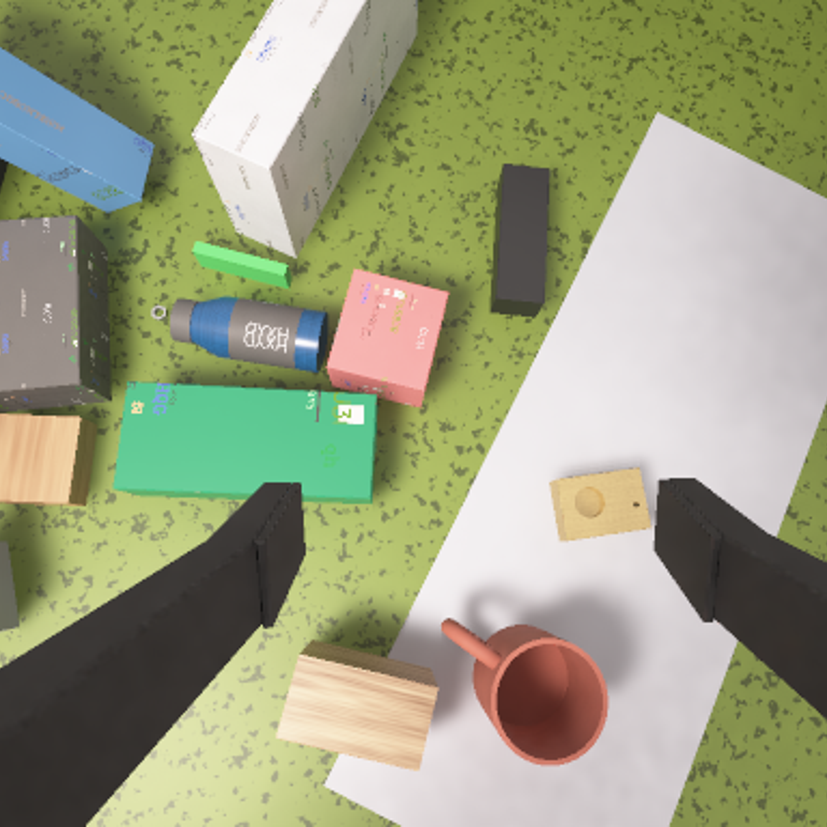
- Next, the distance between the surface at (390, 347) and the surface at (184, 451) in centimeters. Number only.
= 14.5
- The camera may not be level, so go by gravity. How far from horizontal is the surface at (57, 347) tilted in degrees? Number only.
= 0
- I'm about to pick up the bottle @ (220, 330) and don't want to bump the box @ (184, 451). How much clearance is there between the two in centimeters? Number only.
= 2.0
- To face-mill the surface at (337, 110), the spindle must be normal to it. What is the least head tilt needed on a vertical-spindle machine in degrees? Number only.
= 90
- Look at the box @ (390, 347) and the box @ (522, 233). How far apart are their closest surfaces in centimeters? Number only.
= 3.6
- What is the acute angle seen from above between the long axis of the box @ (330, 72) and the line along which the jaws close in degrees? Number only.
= 66
